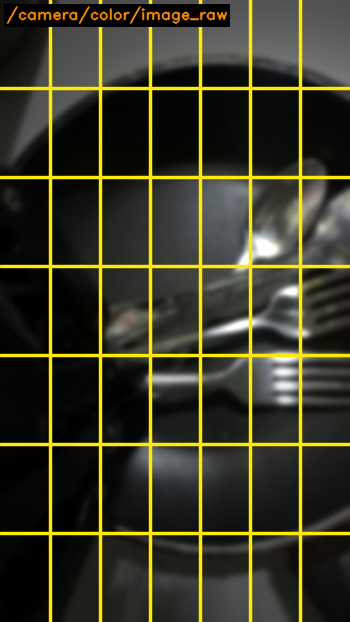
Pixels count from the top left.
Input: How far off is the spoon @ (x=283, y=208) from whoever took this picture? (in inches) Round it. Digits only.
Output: 7
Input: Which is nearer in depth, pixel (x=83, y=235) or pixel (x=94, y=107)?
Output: pixel (x=94, y=107)
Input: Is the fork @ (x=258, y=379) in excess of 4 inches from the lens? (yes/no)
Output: Yes.
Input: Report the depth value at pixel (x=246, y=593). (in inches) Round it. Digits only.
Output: 7
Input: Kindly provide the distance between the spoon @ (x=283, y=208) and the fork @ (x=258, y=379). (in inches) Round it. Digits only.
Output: 3
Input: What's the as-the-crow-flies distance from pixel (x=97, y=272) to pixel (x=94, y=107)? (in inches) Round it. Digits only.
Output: 3
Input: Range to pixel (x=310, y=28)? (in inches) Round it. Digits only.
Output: 7
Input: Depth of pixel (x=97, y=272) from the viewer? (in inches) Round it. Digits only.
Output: 8
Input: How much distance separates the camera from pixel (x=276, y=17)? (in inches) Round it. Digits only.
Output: 7
